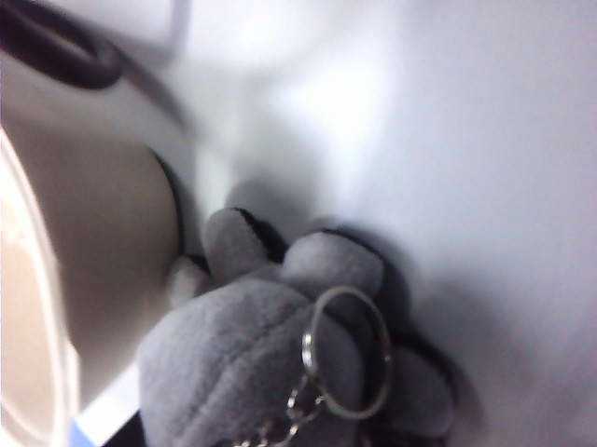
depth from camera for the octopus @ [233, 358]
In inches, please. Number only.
3

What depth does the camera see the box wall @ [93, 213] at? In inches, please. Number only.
4

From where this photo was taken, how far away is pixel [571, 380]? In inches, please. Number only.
3

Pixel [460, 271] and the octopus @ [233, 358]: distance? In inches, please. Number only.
2

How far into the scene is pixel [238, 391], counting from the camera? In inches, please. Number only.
3

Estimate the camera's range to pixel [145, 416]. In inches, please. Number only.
3

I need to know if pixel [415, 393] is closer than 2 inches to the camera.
No.

